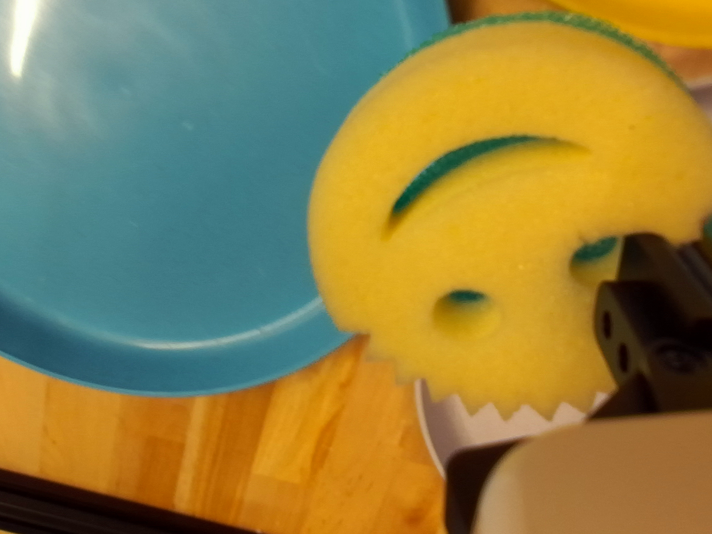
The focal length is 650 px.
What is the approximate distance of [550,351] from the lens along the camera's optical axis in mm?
160

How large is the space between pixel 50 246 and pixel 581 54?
0.798 ft

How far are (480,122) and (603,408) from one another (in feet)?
0.203

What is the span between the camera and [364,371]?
12.09 inches

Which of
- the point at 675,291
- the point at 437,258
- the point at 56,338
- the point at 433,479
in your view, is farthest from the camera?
the point at 433,479

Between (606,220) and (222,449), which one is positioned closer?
(606,220)

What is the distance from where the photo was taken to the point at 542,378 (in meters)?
0.165

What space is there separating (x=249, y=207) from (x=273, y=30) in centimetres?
7.1

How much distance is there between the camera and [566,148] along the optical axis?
0.446 ft

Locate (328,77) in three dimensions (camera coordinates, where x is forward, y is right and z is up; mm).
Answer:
(249, -10, 72)

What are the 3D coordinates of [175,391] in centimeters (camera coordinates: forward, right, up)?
(28.8, -7.9, -5.5)

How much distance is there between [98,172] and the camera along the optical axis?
10.78 inches

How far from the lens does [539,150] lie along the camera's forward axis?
0.451ft

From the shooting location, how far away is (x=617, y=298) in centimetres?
13.4

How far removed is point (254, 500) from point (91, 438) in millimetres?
89

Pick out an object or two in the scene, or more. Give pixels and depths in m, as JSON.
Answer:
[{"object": "sponge", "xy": [507, 168], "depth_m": 0.137}]

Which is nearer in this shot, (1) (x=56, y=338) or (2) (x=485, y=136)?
(2) (x=485, y=136)

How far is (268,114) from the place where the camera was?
257mm
